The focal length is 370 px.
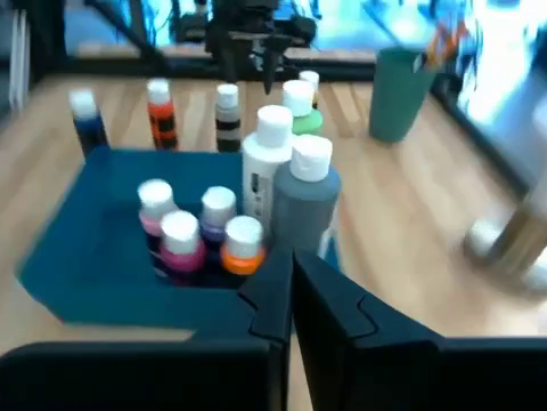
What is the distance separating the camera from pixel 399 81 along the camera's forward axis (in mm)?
506

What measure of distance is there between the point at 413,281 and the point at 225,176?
0.231m

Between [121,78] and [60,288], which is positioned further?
[121,78]

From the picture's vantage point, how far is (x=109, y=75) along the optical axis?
0.707 metres

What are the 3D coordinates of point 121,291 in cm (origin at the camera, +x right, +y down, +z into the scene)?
(-11.4, 6.4, 27.3)

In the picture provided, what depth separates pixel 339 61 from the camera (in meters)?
0.787

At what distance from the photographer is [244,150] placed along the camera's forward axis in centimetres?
29.8

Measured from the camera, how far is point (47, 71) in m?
0.691

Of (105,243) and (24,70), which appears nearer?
(105,243)

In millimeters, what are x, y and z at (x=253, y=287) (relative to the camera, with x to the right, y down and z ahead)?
(-4, 17, 79)

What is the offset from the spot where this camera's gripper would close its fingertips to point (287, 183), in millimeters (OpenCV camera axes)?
(3, -34, 155)

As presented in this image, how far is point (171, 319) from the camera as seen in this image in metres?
0.307

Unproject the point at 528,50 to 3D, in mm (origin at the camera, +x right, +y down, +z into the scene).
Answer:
(2409, -1461, 3545)

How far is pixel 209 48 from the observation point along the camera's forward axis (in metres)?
0.507

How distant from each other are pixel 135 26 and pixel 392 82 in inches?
18.17

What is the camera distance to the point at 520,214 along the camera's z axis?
0.370 metres

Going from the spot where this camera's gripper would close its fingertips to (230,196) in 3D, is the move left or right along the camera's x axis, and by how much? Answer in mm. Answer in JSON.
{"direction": "left", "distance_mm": 42}

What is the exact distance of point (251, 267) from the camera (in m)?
0.288

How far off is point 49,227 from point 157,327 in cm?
12.7

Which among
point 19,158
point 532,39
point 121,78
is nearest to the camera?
point 19,158

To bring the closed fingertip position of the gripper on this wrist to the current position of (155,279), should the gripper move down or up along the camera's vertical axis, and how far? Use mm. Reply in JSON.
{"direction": "down", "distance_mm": 53}

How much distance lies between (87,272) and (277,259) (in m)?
0.326

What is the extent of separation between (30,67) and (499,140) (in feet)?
2.623

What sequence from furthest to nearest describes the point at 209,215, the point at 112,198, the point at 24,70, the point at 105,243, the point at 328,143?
the point at 24,70
the point at 112,198
the point at 105,243
the point at 209,215
the point at 328,143

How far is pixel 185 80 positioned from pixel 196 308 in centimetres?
54.3

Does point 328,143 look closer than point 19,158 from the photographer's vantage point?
Yes

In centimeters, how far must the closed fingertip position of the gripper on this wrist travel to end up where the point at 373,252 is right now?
31.8
